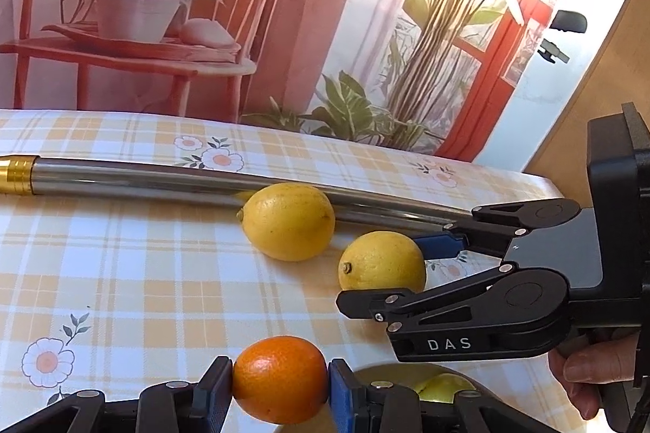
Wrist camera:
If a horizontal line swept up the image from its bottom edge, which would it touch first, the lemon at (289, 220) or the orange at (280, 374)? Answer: the orange
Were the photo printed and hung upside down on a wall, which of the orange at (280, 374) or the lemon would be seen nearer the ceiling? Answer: the orange
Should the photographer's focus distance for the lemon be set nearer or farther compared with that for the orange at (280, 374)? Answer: farther
